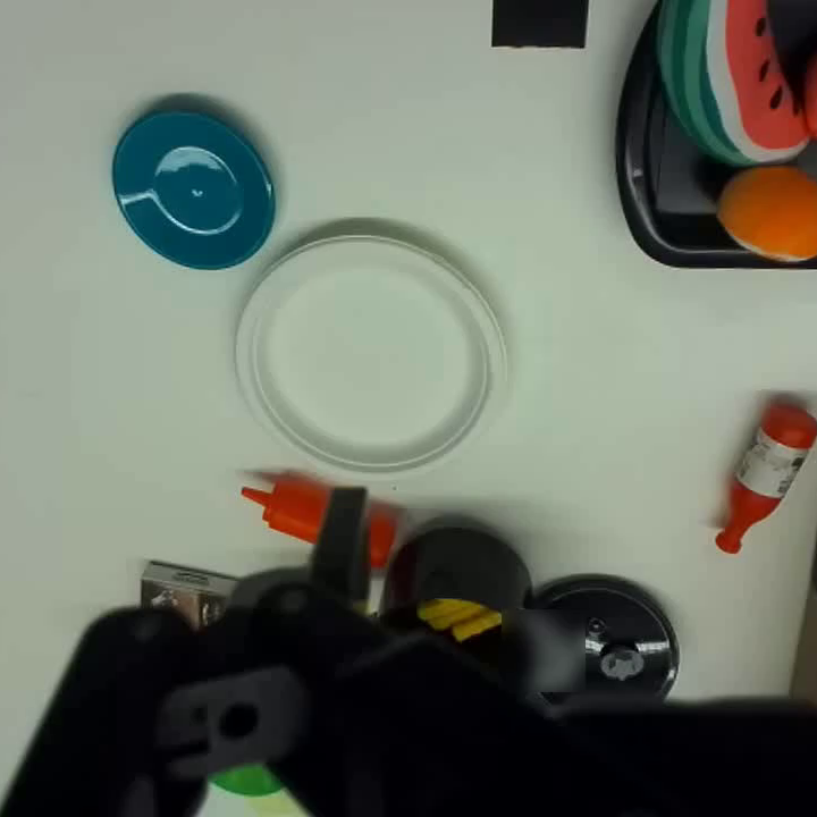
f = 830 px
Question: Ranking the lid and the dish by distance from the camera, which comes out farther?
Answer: The lid is further.

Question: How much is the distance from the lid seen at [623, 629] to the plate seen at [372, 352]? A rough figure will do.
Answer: Around 29 centimeters.

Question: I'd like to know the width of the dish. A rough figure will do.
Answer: The dish: about 10 centimeters.

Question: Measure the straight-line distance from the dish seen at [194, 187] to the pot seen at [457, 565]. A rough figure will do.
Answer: I get 30 centimeters.

